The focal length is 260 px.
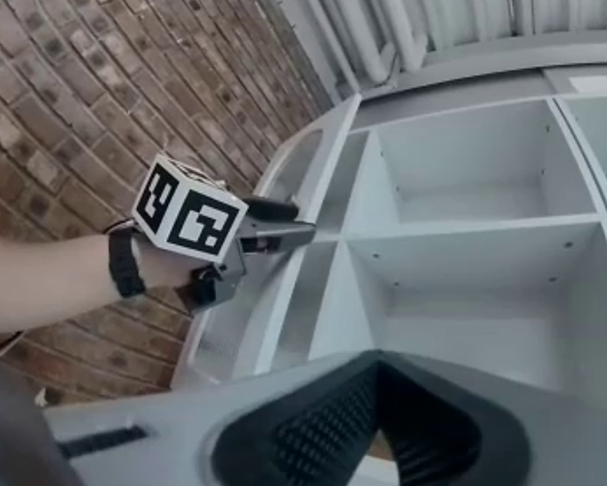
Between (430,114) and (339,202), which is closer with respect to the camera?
(430,114)

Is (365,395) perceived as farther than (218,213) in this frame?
No

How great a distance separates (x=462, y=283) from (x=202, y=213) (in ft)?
1.472

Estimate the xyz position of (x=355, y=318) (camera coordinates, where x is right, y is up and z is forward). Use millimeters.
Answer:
(85, -132, 450)

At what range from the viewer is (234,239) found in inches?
11.04

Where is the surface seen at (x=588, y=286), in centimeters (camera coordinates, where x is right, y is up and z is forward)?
(40.2, -7.6, 23.9)

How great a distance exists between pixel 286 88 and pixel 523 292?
1.027 m

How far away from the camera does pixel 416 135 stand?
1.801 feet

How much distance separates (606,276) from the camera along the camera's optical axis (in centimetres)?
18.8

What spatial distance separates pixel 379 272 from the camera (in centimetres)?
49.9

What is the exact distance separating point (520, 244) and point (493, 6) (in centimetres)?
135.8

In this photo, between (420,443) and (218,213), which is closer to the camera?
(420,443)

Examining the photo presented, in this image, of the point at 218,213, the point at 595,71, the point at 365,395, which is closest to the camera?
the point at 365,395

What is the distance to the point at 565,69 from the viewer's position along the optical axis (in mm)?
679

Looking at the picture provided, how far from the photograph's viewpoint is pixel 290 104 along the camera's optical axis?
38.31 inches

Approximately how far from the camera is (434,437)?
6.8 cm

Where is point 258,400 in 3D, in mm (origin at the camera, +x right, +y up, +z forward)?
(-16, -48, 78)

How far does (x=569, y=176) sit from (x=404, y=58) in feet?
2.832

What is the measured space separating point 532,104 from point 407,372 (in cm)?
59.6

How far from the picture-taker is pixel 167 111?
613 mm

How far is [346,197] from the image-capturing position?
0.828 metres

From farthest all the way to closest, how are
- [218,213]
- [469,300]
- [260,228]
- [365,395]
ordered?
[469,300]
[260,228]
[218,213]
[365,395]

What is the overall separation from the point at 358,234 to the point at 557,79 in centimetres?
125.3
